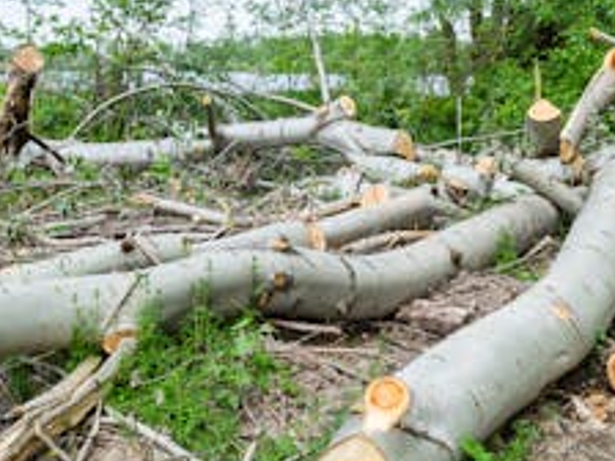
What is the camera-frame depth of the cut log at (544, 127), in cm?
583.6
